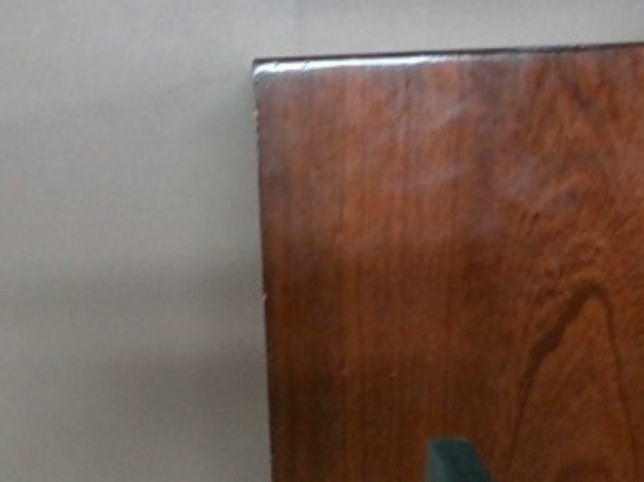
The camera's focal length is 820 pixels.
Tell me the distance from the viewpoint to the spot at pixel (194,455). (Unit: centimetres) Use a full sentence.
The spot at pixel (194,455) sits 62.4 cm from the camera.
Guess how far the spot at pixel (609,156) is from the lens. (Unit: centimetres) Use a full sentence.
The camera is separated from the spot at pixel (609,156) by 39.6 cm.
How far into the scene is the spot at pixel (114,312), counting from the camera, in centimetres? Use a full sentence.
The camera sees the spot at pixel (114,312) at a depth of 59.9 cm.
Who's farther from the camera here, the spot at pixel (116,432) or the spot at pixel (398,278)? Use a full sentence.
Between the spot at pixel (116,432) and the spot at pixel (398,278), the more distant from the lens is the spot at pixel (116,432).
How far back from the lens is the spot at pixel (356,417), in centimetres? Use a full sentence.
The spot at pixel (356,417) sits 40.8 cm from the camera.
